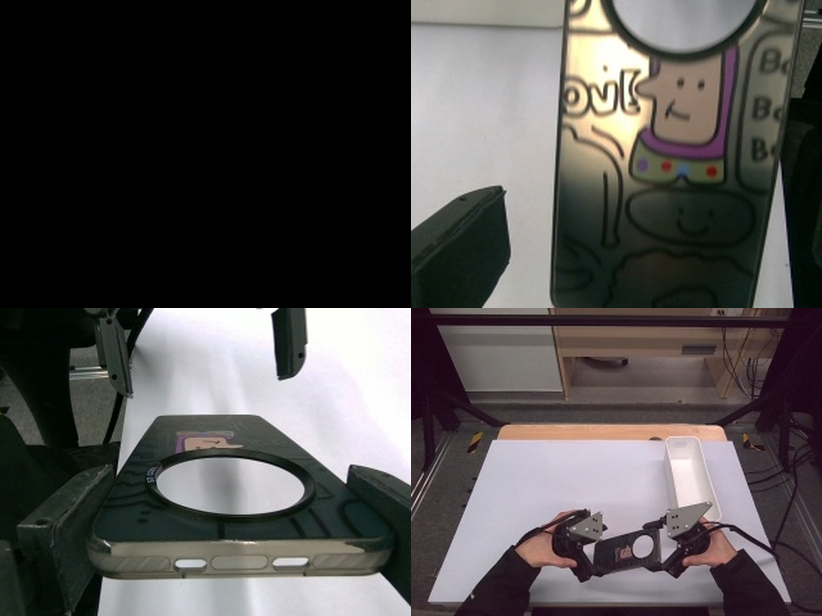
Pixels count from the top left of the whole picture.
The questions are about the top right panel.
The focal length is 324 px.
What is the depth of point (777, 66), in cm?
10.6
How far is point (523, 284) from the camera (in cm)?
18.1
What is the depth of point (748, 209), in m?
0.116
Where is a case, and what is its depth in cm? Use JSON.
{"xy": [676, 185], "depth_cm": 11.7}
